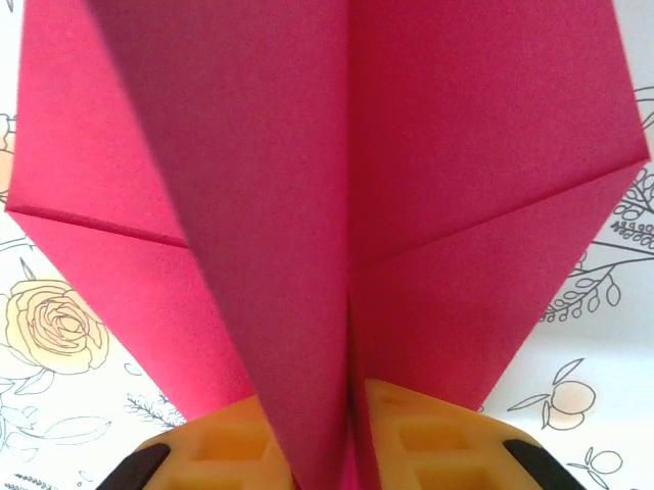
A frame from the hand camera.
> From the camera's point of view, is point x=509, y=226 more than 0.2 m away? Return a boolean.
False
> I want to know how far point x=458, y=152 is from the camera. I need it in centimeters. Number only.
7.1
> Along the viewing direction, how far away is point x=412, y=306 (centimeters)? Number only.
8.1
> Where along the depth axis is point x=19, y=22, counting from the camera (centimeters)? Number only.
7.5
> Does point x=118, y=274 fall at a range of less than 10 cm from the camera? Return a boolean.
True
